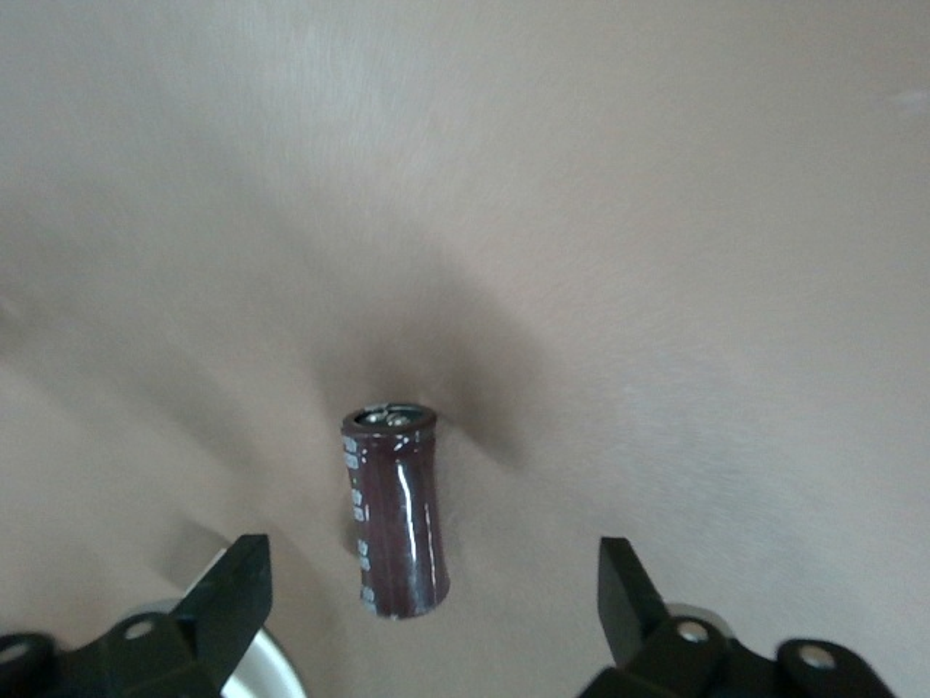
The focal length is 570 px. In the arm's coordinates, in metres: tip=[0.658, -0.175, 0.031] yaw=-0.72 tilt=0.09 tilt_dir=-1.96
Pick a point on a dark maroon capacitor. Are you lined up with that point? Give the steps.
Dark maroon capacitor: pixel (395, 508)
Spot straight below the gripper: (435, 554)
Gap right in the image ≈ -0.011 m
Gap up in the image ≈ 0.017 m
Image right, in the arm's axes = (cos(yaw), sin(yaw)) = (cos(-0.72), sin(-0.72)) = (0.752, -0.659)
Image up, in the arm's axes = (-sin(yaw), cos(yaw)) = (0.659, 0.752)
Move = gap right × image right + gap up × image up = -0.011 × (0.752, -0.659) + 0.017 × (0.659, 0.752) = (0.003, 0.020) m
Target = tip + move = (0.658, -0.175) + (0.003, 0.020) = (0.661, -0.155) m
Distance to move = √(0.003² + 0.020²) = 0.02022 m
Lined up (within 0.02 m)? 0.02022 ≥ 0.02, so no
